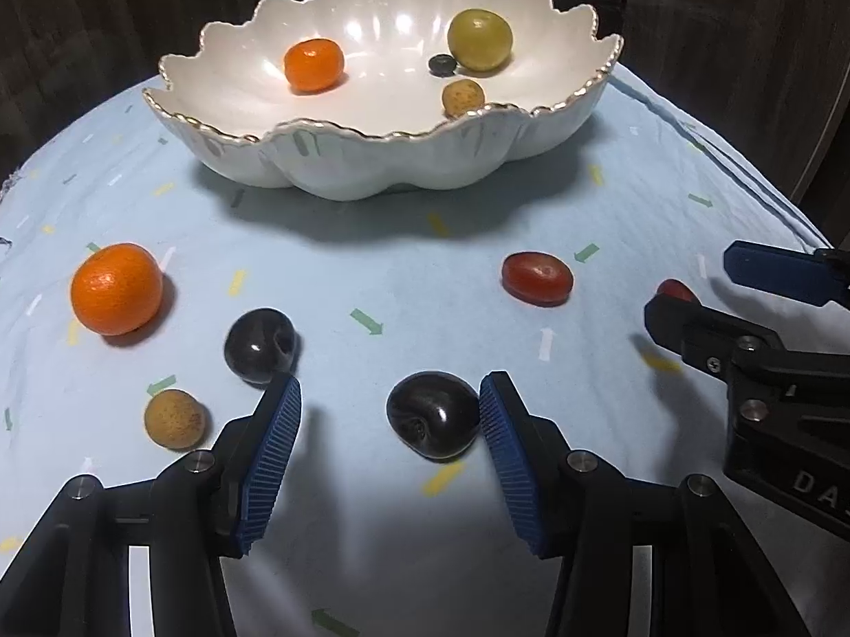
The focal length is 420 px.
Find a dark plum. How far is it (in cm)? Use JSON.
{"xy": [431, 415], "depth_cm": 11.8}
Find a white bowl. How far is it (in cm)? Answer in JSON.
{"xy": [367, 171], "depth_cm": 15.8}
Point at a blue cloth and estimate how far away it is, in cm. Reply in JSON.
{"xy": [395, 563], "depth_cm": 10.7}
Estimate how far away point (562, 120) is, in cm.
16.0
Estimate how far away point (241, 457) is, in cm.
7.7
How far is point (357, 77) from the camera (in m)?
0.298
